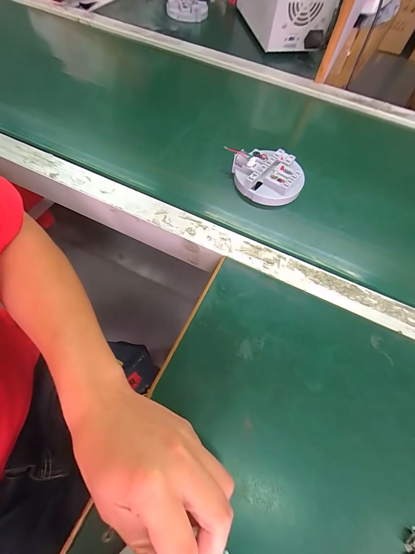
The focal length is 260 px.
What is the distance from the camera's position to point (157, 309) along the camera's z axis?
98.9cm

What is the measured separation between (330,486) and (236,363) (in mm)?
126

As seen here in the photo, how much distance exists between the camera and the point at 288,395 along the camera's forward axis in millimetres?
249

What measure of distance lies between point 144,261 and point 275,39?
97.5 centimetres

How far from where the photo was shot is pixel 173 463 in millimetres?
163

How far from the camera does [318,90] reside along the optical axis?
54.1 centimetres

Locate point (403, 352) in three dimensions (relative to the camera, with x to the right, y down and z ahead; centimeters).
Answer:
(20.9, 8.0, 27.3)

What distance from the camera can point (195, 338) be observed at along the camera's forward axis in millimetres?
270

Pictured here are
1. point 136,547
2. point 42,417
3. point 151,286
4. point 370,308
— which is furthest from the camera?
point 151,286

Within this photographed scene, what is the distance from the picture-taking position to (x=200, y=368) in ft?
0.85

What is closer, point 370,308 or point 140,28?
point 370,308

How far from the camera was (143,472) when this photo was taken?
0.15m

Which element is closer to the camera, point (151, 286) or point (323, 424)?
point (323, 424)

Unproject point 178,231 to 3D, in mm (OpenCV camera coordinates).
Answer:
(-38, -60, 335)

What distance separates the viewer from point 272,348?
269 millimetres

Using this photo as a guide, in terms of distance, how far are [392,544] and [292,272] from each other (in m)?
0.25

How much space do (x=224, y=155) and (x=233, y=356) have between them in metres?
0.30

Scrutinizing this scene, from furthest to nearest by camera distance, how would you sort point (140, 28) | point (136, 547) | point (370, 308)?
1. point (140, 28)
2. point (370, 308)
3. point (136, 547)

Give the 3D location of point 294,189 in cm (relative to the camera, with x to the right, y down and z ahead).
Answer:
(12.5, -12.7, 36.9)

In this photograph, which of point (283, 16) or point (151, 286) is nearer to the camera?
point (283, 16)

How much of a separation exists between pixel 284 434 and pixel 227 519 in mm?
97

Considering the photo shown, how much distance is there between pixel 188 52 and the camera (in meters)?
0.59

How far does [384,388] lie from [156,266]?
1154mm
